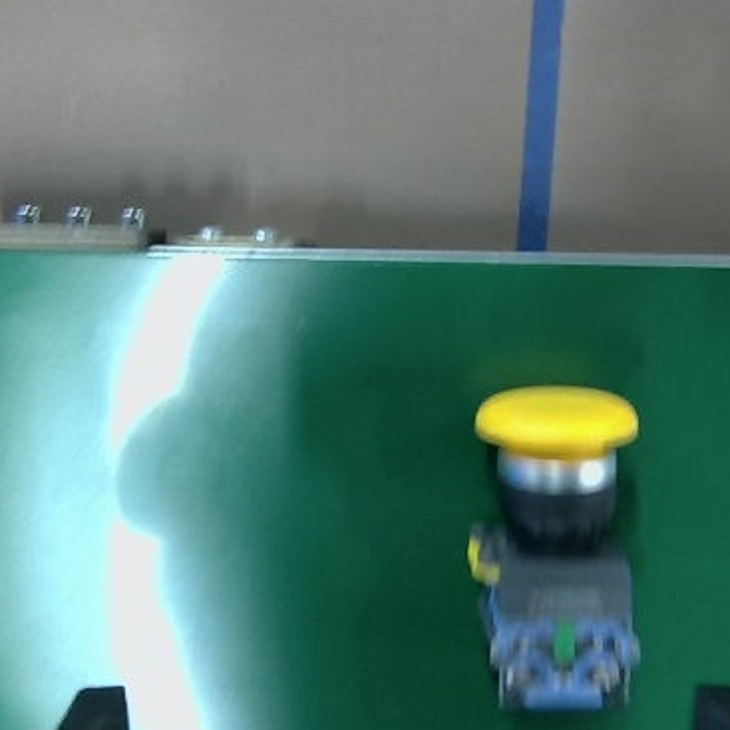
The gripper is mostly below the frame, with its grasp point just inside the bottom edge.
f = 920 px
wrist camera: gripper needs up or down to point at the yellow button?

up

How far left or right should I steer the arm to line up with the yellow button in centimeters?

right: 3.4 centimetres

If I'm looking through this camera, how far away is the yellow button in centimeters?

~23.9 centimetres

